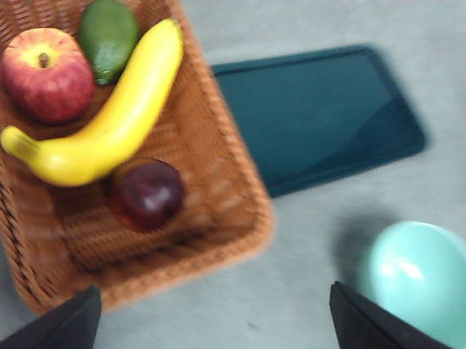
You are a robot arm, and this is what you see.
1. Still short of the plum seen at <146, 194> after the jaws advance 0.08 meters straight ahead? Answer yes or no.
yes
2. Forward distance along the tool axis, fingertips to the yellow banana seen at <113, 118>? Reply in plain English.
0.217 meters or so.
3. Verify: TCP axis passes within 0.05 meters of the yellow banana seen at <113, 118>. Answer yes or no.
no
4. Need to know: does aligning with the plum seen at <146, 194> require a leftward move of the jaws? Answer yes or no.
yes
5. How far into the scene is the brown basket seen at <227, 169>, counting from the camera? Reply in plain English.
About 0.336 meters.
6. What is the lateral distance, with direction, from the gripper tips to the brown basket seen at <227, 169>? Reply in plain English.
Just about 0.008 meters right.
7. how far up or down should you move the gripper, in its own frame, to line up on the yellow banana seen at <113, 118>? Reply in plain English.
Shift 0.025 meters up.
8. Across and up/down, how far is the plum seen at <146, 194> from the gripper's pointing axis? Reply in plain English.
It's 0.054 meters left and 0.023 meters down.
